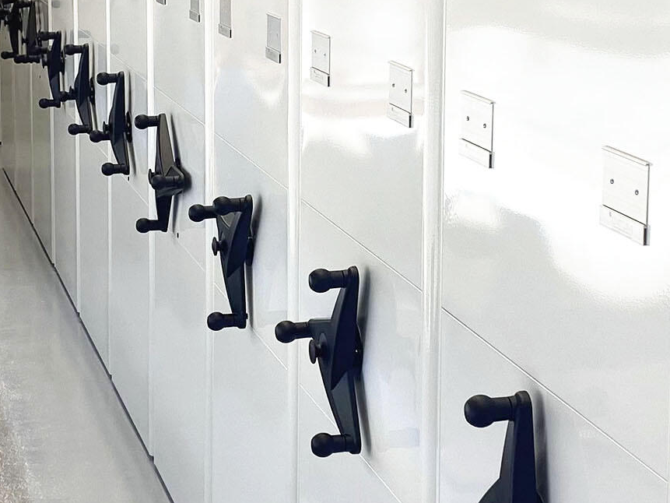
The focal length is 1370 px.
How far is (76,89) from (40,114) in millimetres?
1334

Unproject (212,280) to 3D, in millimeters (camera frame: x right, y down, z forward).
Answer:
(-290, 68, 3230)

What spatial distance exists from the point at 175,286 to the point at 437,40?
1916mm

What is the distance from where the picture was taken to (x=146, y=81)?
3.77 meters

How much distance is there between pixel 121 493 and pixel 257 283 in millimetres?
1396

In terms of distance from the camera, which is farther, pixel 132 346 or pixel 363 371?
pixel 132 346

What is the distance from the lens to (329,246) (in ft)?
7.72

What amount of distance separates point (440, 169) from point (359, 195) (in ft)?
1.04

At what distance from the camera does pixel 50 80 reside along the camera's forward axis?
5.08 m

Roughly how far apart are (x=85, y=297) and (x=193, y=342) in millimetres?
1729

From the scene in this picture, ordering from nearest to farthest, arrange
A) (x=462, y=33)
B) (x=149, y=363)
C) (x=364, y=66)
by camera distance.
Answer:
(x=462, y=33) < (x=364, y=66) < (x=149, y=363)

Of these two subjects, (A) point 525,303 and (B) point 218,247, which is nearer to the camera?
(A) point 525,303

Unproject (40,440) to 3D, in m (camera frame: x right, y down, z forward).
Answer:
(-0.94, 0.60, 4.34)

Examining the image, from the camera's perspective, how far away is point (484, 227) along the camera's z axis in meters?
1.76

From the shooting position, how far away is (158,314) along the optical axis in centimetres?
388

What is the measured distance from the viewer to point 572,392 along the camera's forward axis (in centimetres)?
159

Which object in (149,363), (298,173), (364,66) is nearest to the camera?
(364,66)

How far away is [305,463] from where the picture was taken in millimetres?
2605

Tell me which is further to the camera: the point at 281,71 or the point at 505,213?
the point at 281,71

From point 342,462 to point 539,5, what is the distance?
1057 mm

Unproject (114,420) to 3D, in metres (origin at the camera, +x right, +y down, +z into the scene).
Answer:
(-0.72, 0.55, 4.51)

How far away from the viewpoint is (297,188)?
2506 millimetres

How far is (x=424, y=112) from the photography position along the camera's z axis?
74.6 inches
